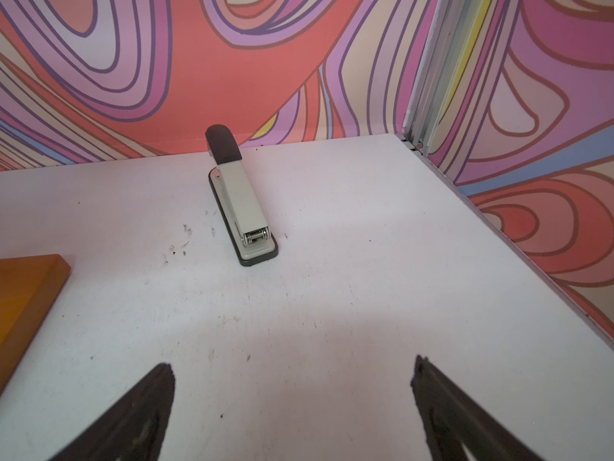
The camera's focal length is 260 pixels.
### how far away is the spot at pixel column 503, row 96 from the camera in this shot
31.8 centimetres

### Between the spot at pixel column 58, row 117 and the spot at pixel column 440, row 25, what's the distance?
53.2 centimetres

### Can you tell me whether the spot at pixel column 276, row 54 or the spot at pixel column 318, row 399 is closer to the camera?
The spot at pixel column 318, row 399

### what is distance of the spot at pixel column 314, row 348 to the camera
18.0 centimetres

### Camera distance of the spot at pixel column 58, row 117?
32.8 centimetres

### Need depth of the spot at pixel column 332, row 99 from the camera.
40.1 centimetres

